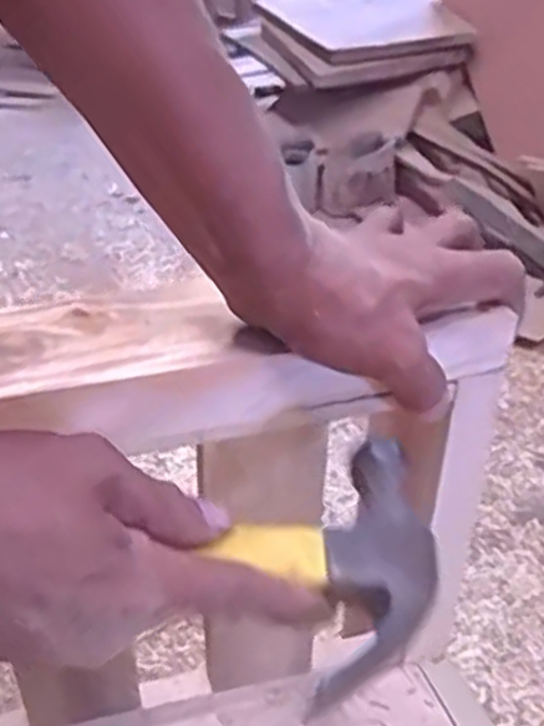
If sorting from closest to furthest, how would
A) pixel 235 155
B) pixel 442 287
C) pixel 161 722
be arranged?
pixel 235 155 < pixel 442 287 < pixel 161 722

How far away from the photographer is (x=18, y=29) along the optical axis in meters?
0.327

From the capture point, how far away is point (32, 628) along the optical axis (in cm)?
28.1

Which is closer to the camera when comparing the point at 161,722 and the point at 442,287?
the point at 442,287

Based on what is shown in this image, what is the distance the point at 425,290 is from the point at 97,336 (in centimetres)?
16.3

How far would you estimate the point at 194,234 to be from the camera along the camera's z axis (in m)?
0.375

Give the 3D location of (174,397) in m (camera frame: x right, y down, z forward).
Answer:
(-0.048, 0.018, 0.411)

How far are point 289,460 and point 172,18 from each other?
0.220 m

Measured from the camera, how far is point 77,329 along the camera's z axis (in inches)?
17.17

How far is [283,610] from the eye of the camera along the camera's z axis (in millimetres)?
326

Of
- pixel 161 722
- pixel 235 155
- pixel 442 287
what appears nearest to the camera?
pixel 235 155

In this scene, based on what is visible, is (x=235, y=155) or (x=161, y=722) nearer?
(x=235, y=155)

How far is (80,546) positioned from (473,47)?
2276mm

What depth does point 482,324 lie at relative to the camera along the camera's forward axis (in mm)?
458

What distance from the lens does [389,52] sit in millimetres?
2397

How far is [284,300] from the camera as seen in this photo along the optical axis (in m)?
0.382

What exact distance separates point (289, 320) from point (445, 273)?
0.276 feet

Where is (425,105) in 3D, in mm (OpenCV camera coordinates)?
(383, -649, 2313)

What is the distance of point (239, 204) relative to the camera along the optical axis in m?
0.356

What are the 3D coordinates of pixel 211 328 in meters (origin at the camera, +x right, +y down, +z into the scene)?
(-0.032, -0.017, 0.438)

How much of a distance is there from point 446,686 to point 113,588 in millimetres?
361

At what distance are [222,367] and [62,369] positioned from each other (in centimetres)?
7.8
